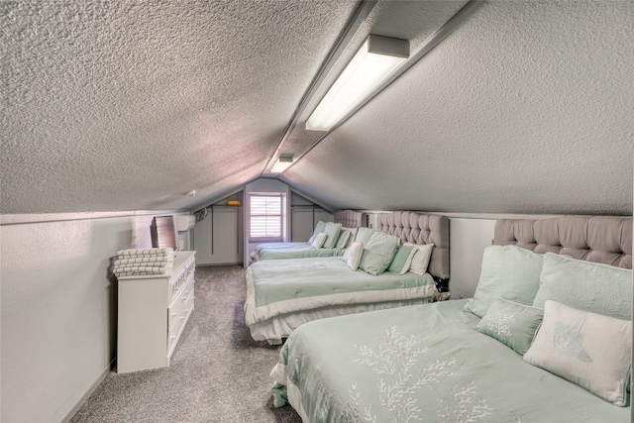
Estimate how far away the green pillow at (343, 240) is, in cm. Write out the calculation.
Edges: (347, 229), (339, 249)
Physical size ~ 36.9 cm
Apparent size = sqrt((347 - 339)**2 + (249 - 229)**2) = 22 px
Focal length ~ 280 px
Depth = focal length * physical size / apparent size = 280 * 36.9 / 22 = 469.6 cm
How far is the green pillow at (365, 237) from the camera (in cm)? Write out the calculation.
Edges: (369, 228), (362, 245)
Physical size ~ 25.1 cm
Apparent size = sqrt((369 - 362)**2 + (245 - 228)**2) = 18 px
Depth = focal length * physical size / apparent size = 280 * 25.1 / 18 = 390.4 cm
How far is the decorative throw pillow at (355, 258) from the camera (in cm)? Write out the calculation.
Edges: (360, 242), (352, 270)
Physical size ~ 34.9 cm
Apparent size = sqrt((360 - 352)**2 + (270 - 242)**2) = 29 px
Depth = focal length * physical size / apparent size = 280 * 34.9 / 29 = 337.0 cm
